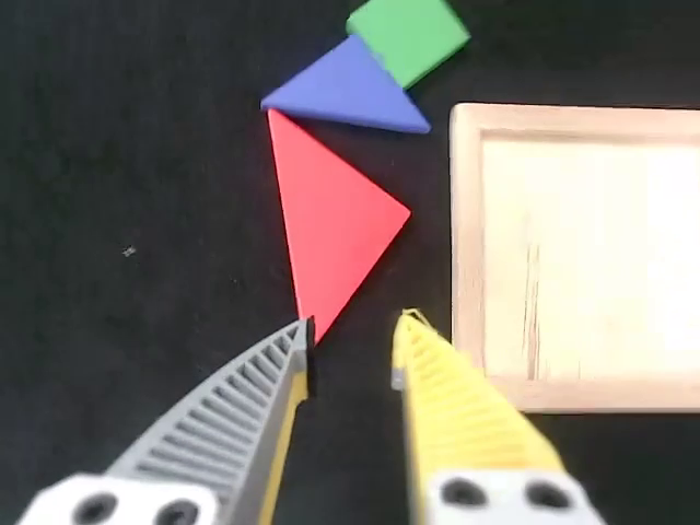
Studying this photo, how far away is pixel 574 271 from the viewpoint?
0.20m

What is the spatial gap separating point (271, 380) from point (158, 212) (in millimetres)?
108

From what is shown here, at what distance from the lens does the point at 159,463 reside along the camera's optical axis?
0.261 ft

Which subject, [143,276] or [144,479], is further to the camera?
[143,276]

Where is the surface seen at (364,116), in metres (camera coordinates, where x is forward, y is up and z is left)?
(0.195, 0.055, -0.010)

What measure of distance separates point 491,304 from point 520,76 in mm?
94

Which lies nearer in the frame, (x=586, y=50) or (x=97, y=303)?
(x=97, y=303)

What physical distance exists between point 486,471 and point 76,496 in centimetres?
6.0

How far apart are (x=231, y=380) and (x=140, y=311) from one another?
0.328 ft

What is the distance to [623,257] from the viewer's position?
0.667 feet

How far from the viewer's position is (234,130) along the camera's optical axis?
0.19 meters

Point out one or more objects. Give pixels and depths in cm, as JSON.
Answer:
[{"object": "green square", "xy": [410, 33], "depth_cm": 19.3}, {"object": "red triangle", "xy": [334, 224], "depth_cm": 19.3}, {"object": "square wooden tray", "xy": [468, 252], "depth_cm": 19.9}, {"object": "purple-blue triangle", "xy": [350, 88], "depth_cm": 19.4}]

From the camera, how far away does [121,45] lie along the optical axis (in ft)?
0.63

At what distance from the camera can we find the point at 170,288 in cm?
18.8

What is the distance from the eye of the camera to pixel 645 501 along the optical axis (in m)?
0.20

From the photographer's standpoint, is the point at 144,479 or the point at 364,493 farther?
the point at 364,493

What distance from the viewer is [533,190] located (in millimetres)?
202

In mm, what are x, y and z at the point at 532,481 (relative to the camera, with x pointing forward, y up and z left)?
(74, -33, -29)
